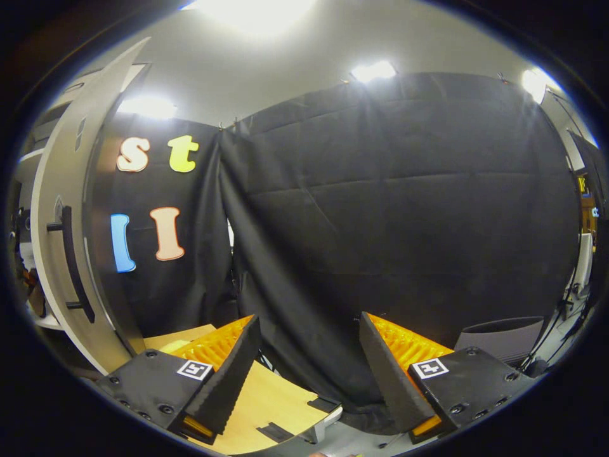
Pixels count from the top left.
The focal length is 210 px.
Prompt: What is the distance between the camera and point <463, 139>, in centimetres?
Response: around 44.3 cm

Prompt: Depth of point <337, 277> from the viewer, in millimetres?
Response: around 712 mm

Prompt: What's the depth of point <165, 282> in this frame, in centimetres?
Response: around 80.0 cm

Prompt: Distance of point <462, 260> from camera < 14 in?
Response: no

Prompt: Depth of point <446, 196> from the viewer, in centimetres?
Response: around 49.9 cm

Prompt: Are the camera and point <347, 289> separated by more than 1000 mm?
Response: no

